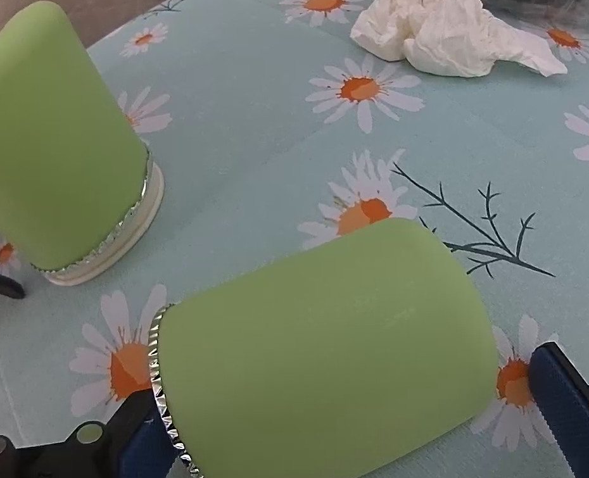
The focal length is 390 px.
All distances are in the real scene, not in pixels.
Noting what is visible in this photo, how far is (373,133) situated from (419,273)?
88mm

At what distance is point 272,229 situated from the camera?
0.143 meters

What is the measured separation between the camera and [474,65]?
0.156 m

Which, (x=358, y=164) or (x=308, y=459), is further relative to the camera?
(x=358, y=164)

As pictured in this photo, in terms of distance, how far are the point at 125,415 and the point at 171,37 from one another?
243 mm

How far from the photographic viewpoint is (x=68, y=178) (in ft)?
0.371

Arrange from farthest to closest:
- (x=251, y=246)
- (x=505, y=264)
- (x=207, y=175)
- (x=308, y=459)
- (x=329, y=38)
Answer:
(x=329, y=38) > (x=207, y=175) > (x=251, y=246) > (x=505, y=264) > (x=308, y=459)

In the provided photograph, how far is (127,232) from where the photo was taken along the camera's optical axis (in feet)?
0.474

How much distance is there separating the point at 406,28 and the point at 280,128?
76 mm

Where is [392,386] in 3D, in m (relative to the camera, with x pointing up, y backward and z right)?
(-0.033, -0.080, 0.021)

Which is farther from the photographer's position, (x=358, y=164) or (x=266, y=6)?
(x=266, y=6)

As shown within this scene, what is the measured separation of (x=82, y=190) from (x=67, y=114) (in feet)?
0.088

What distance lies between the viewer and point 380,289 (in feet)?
0.282

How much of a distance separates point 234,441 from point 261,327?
0.027 meters

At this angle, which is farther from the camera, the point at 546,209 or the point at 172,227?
the point at 172,227

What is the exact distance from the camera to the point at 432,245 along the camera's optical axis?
9.3 cm

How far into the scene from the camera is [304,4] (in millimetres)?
230

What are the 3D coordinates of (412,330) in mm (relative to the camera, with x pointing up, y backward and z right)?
(-20, -82, 26)

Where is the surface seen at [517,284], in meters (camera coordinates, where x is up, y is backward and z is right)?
(-0.015, -0.114, 0.074)

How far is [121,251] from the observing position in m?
0.147

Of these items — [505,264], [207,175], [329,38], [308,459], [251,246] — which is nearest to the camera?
[308,459]

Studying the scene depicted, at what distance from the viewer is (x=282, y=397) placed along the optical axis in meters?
0.079

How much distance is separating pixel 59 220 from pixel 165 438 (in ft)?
0.262
